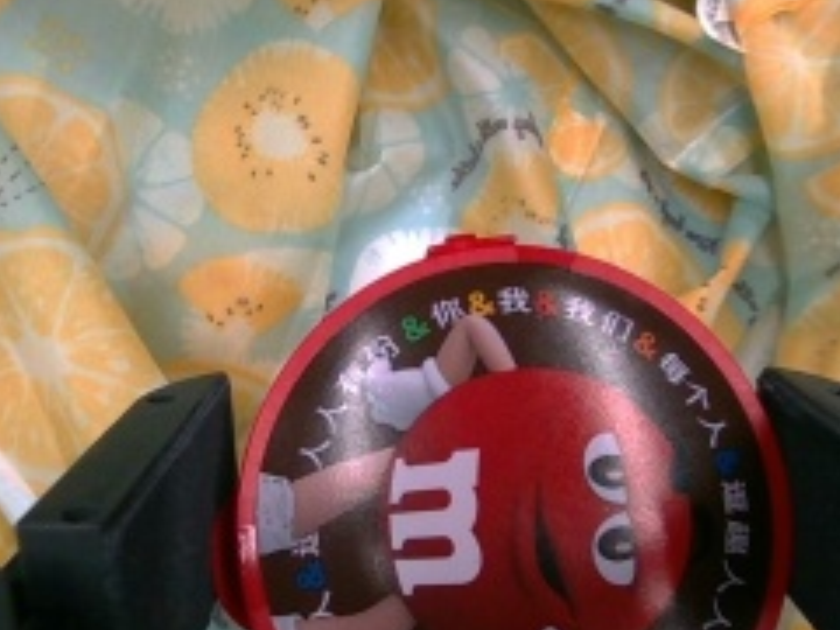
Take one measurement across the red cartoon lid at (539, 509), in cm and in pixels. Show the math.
Actual size ≈ 6.2 cm
Endpoints: (239, 509), (785, 509)
Size in the image = 785 - 239 = 546 px
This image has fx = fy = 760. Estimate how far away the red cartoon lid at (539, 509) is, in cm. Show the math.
Distance from the camera = focal length × actual size / size in the image = 760 × 6.2 / 546 = 8.6 cm
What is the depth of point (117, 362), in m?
0.151
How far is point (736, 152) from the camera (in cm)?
20.9
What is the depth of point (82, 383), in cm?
14.9
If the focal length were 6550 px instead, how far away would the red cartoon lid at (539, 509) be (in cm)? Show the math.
Distance from the camera = focal length × actual size / size in the image = 6550 × 6.2 / 546 = 74.4 cm
